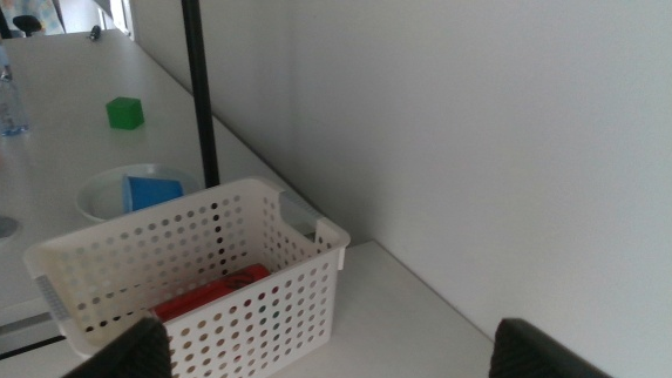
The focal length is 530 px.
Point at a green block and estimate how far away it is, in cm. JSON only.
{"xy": [123, 107], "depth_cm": 104.9}
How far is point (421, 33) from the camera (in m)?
0.562
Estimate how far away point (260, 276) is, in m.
0.676
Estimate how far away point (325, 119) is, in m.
0.783
